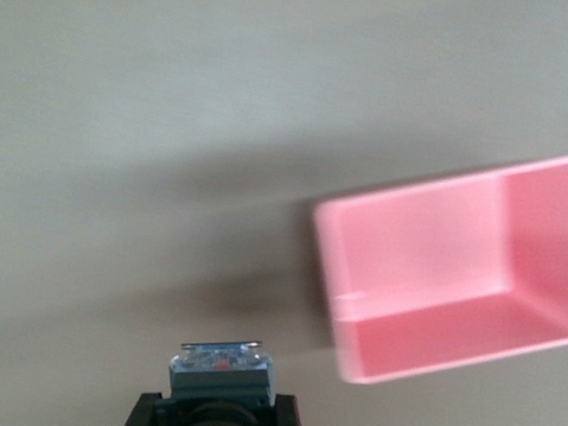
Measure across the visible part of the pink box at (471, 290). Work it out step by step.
Actual size ≈ 12.0 cm
Endpoints: (450, 176), (485, 359)
Size in pixels = sqrt((485 - 450)^2 + (359 - 176)^2) = 186 px
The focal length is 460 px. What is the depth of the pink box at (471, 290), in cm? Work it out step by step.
Distance = focal length * actual size / size in pixels = 460 * 12.0 / 186 = 29.7 cm
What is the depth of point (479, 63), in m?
0.295
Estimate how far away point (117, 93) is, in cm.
29.0
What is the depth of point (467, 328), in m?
0.298
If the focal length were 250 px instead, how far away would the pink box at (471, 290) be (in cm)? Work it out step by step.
Distance = focal length * actual size / size in pixels = 250 * 12.0 / 186 = 16.1 cm
